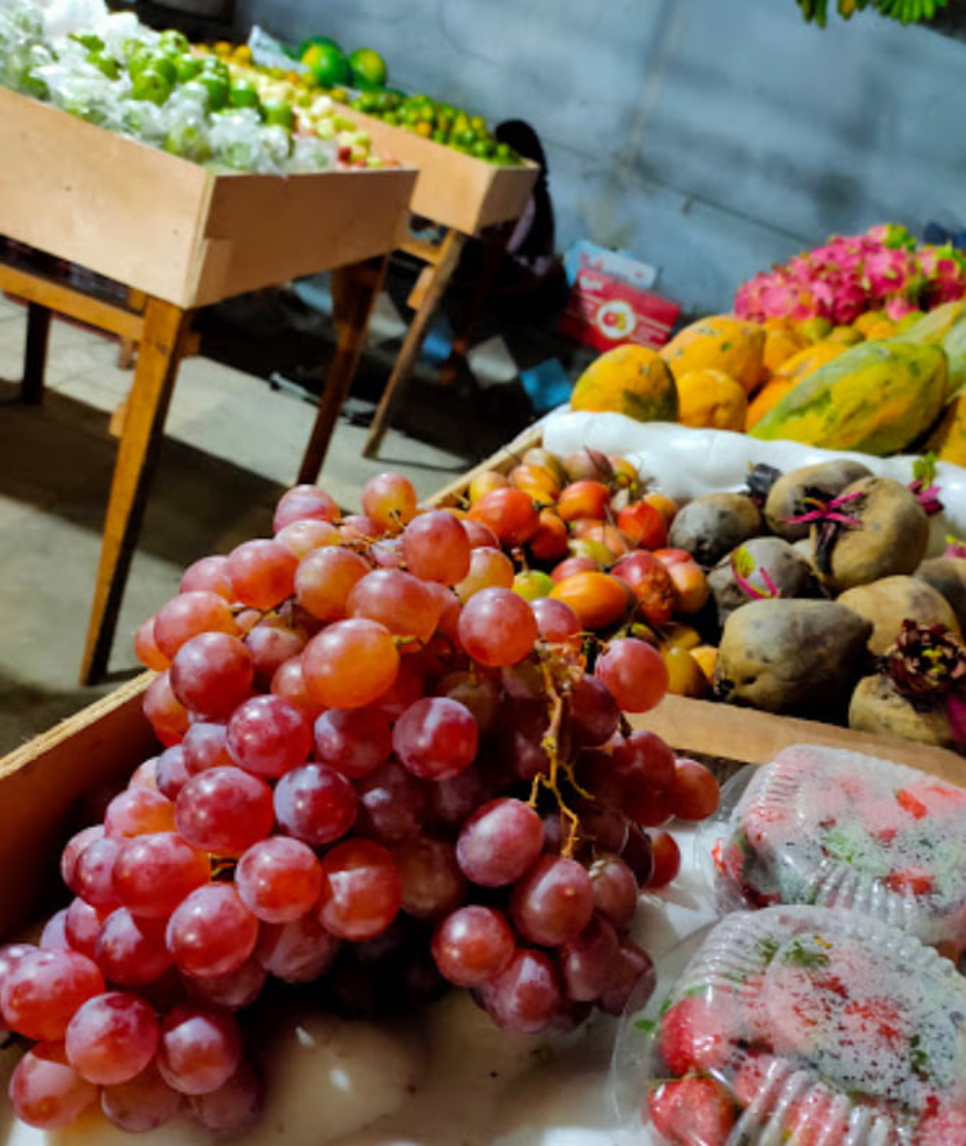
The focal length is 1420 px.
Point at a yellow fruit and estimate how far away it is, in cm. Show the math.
Position in the image: (628, 386)
Opposite edges: (578, 380), (677, 390)
Apparent size = sqrt((677 - 578)**2 + (390 - 380)**2) = 100 px
Physical size ~ 13.4 cm
Depth = focal length * physical size / apparent size = 1420 * 13.4 / 100 = 190.3 cm
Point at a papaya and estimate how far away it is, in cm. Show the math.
Position in the image: (863, 399)
Opposite edges: (750, 434), (946, 375)
Apparent size = sqrt((946 - 750)**2 + (434 - 375)**2) = 205 px
Physical size ~ 27.0 cm
Depth = focal length * physical size / apparent size = 1420 * 27.0 / 205 = 187.0 cm
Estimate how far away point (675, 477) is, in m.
1.817
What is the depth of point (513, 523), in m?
1.530
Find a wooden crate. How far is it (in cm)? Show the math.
Position in the image: (452, 177)
Opposite edges: (339, 110), (521, 212)
Apparent size = sqrt((521 - 339)**2 + (212 - 110)**2) = 209 px
Physical size ~ 47.5 cm
Depth = focal length * physical size / apparent size = 1420 * 47.5 / 209 = 322.7 cm
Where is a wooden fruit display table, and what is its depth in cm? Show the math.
Position in the image: (458, 218)
Opposite edges: (372, 457), (458, 151)
Apparent size = sqrt((458 - 372)**2 + (457 - 151)**2) = 318 px
Physical size ~ 72.2 cm
Depth = focal length * physical size / apparent size = 1420 * 72.2 / 318 = 322.4 cm
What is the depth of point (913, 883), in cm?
115.2
